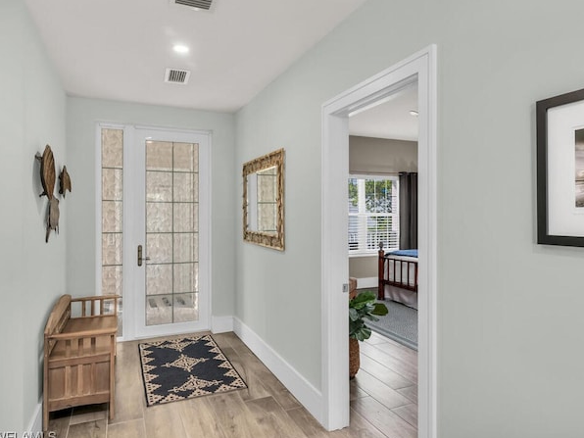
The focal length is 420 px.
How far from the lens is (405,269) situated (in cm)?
609

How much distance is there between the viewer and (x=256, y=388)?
10.7 feet

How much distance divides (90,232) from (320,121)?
2831 millimetres

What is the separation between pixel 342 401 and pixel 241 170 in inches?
106

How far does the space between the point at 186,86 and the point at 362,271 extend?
464 centimetres

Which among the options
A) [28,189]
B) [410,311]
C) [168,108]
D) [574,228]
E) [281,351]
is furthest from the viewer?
[410,311]

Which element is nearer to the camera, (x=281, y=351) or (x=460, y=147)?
(x=460, y=147)

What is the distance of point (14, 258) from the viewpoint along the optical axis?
2205 millimetres

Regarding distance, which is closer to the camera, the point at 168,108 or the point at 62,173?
the point at 62,173

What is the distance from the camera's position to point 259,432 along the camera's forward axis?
2.63m

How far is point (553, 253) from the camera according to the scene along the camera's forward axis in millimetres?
1316

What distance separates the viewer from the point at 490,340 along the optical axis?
1.55 m

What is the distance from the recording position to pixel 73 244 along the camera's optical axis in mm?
4229

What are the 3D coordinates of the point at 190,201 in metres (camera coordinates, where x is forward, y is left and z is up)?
(4.81, 1.16, 0.20)

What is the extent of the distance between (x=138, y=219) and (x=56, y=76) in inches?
64.1

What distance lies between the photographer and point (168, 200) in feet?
15.4

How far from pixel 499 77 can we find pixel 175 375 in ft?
10.5

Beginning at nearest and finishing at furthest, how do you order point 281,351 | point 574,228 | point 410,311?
point 574,228 < point 281,351 < point 410,311

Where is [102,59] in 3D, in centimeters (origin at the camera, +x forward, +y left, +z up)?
(316, 143, 120)

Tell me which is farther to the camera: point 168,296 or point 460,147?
point 168,296

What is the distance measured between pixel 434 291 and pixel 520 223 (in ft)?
1.62

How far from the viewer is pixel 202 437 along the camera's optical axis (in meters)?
2.58

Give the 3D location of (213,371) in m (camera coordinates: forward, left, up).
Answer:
(3.58, 0.67, -1.30)
